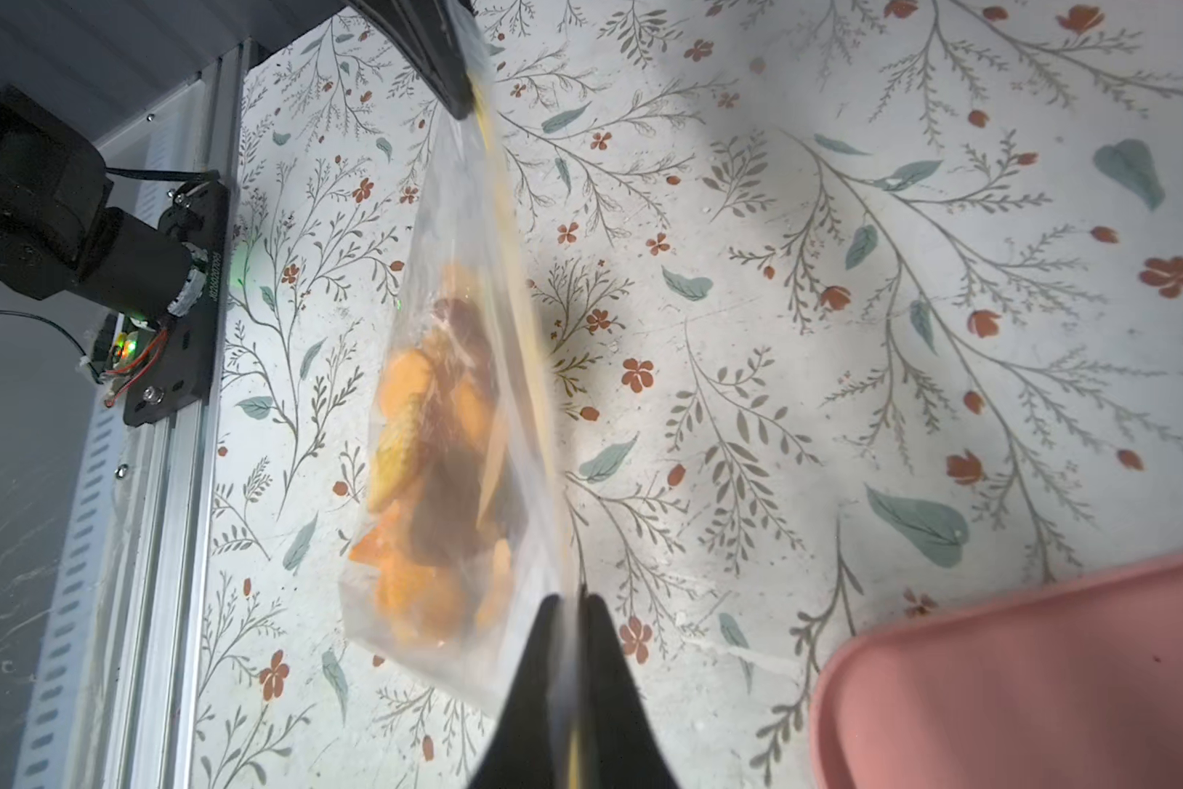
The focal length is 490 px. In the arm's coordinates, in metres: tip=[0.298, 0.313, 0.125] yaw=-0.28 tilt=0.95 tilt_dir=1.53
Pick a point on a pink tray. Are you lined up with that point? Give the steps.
Pink tray: pixel (1120, 678)
Spot straight below the gripper: (582, 625)
Offset right in the image: about 0.133 m
Offset up in the image: about -0.013 m
Image right, in the arm's axes = (cos(yaw), sin(yaw)) = (cos(-0.28), sin(-0.28)) = (0.961, -0.276)
Image up, in the arm's axes = (-sin(yaw), cos(yaw)) = (0.276, 0.961)
Move = offset right * image right + offset up * image up = 0.133 * (0.961, -0.276) + (-0.013) * (0.276, 0.961) = (0.124, -0.049) m
Target = tip + move = (0.298, 0.313) + (0.124, -0.049) = (0.422, 0.264) m
Length of the move = sqrt(0.124^2 + (-0.049)^2) = 0.133 m
Lined up (within 0.02 m)? 0.133 >= 0.02, so no
